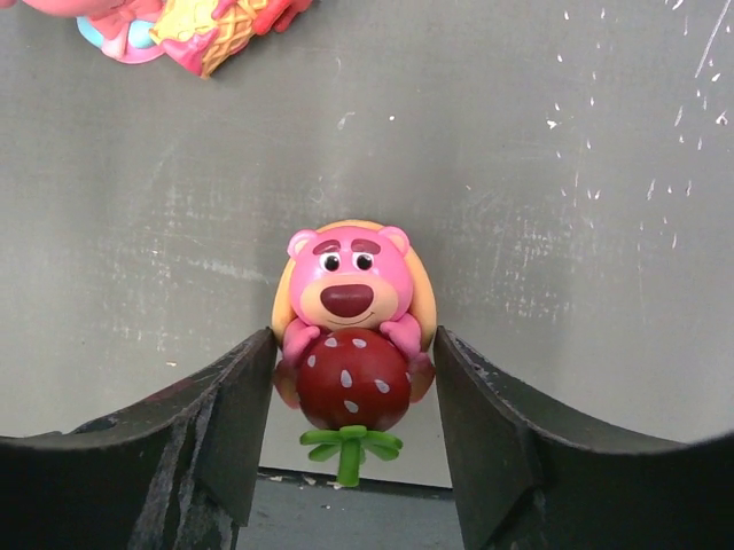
Operator: Where along the depth axis is pixel (x=161, y=65), counting from the camera in mm?
Robot: 159 mm
Operator: How far into the scene is pixel (x=447, y=496), counting from the camera in mm?
Robot: 166 mm
Operator: Q: distance between pixel (x=284, y=165) and pixel (x=388, y=59) in mm?
Robot: 52 mm
Operator: What's the depth to pixel (x=10, y=185) in mm?
Robot: 164 mm
Operator: Using depth, how far is pixel (x=254, y=471) from pixel (x=645, y=346) in mm?
Robot: 138 mm
Operator: Depth check: which is nearer the camera, pixel (x=284, y=165) or pixel (x=254, y=471)?
Robot: pixel (x=254, y=471)
Operator: Camera distance of pixel (x=645, y=346) in mm?
Robot: 159 mm
